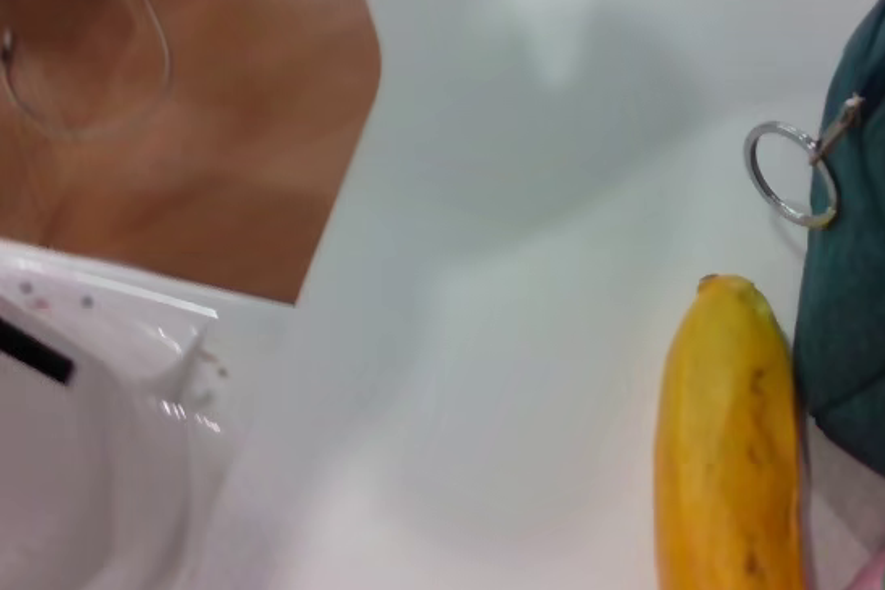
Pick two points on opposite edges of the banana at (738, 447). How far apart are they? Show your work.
Physical span ≈ 3.9 cm
Edge pixels: (654, 452), (800, 444)
Apparent span = sqrt((800 - 654)^2 + (452 - 444)^2) = 146 px
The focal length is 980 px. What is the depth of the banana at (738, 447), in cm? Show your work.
Distance from the camera = focal length * physical span / apparent span = 980 * 3.9 / 146 = 26.2 cm
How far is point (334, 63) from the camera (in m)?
1.41
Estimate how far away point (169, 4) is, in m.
1.45
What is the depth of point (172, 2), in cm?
145.3
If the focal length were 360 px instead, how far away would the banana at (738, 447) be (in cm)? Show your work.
Distance from the camera = focal length * physical span / apparent span = 360 * 3.9 / 146 = 9.6 cm
